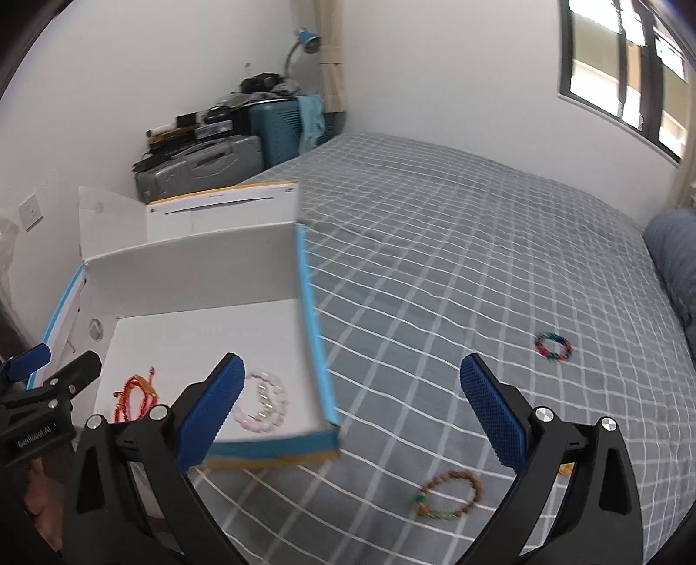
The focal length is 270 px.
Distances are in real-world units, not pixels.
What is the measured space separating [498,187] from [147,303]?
0.998m

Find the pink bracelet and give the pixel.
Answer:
(263,407)

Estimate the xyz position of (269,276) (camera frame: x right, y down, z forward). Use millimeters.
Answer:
(-109, -8, 330)

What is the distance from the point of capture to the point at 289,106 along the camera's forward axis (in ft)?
2.852

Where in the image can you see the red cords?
(135, 398)

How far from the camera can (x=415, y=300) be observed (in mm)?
375

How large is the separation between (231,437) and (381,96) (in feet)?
4.298

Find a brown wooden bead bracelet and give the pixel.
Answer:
(448, 493)

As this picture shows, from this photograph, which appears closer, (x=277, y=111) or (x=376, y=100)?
(x=277, y=111)

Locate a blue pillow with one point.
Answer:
(674, 261)

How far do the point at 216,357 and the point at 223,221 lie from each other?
0.301 m

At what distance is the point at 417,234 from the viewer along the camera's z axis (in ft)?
1.773

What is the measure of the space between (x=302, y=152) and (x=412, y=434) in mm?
1085

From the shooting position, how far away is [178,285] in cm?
30.0

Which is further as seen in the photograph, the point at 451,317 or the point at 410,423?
the point at 451,317

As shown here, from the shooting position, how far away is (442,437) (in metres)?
0.223

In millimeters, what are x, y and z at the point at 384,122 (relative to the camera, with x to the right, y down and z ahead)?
(138, -748, 1087)

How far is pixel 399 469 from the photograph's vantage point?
0.201 meters

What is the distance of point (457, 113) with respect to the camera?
0.901 metres

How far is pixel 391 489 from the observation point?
0.187 m

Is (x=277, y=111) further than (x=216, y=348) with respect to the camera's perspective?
Yes

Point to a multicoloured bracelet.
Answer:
(553,347)
